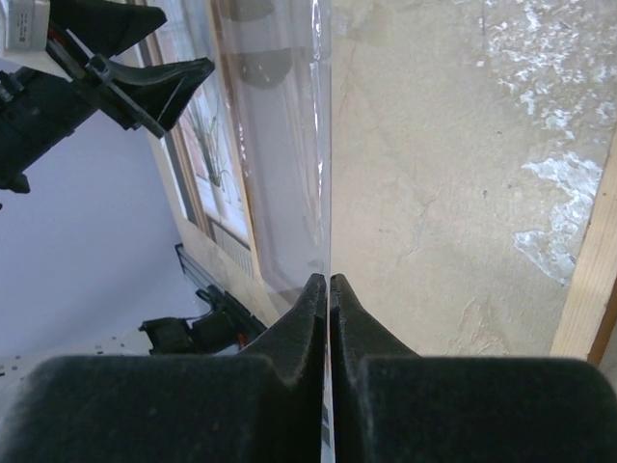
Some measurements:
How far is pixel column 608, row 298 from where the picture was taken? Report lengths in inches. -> 6.3
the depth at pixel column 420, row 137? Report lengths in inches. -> 8.8
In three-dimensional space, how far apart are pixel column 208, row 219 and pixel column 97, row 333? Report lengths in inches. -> 17.8
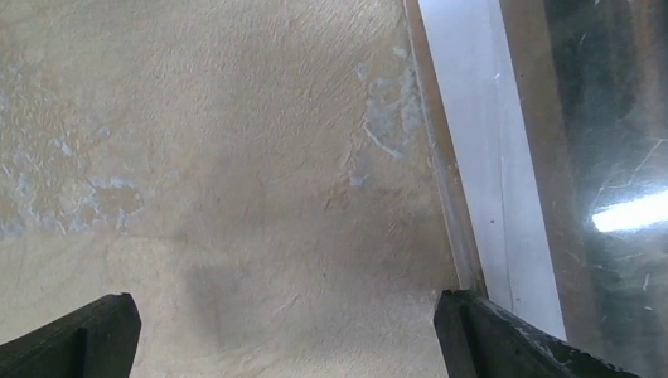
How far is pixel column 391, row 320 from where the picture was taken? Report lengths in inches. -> 6.2
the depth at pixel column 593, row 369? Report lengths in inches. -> 3.5
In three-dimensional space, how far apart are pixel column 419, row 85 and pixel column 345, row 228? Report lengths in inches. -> 1.7
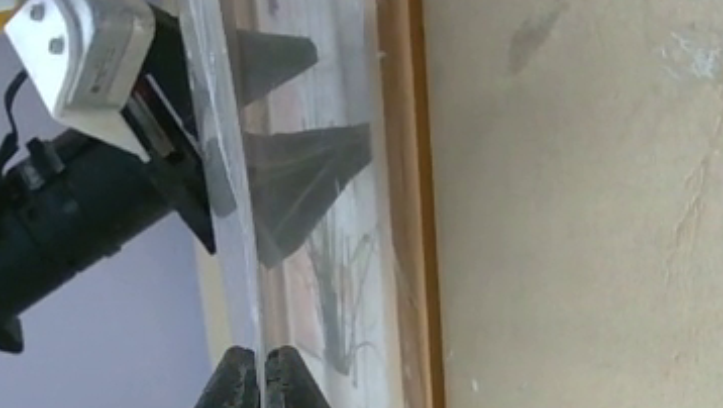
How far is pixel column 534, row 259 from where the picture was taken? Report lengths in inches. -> 13.4
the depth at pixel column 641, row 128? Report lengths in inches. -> 11.1
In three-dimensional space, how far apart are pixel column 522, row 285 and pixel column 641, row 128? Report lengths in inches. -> 3.5
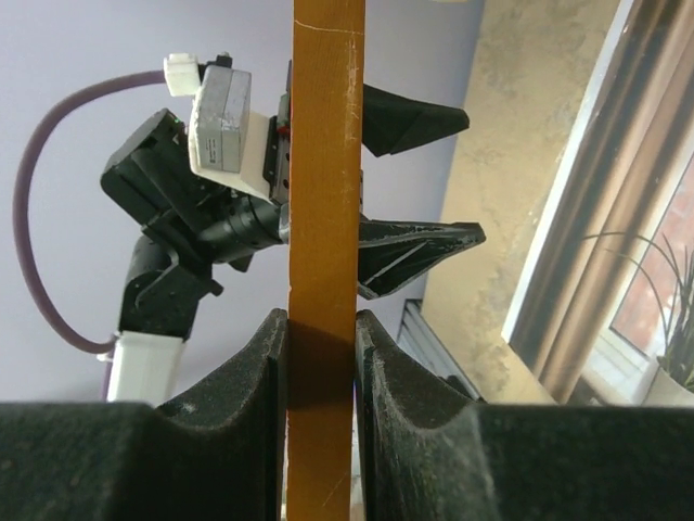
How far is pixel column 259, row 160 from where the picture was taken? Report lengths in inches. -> 11.0
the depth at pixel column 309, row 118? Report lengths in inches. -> 4.8
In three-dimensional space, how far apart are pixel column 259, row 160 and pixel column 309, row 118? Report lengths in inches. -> 6.5
